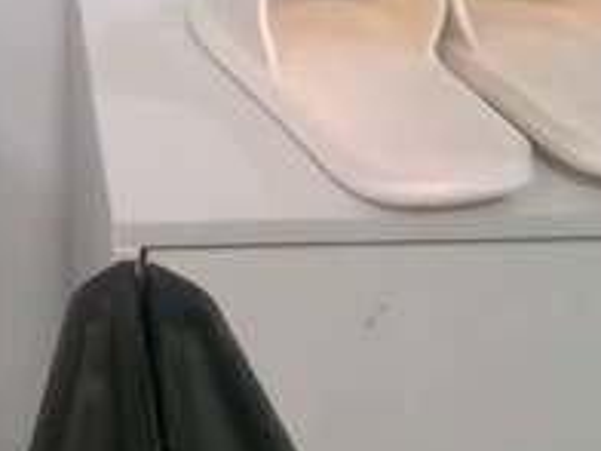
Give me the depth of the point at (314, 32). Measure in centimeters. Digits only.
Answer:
42.0
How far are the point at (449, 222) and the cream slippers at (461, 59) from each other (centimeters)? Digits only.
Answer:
9.8
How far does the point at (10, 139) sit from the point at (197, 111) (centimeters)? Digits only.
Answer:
22.2
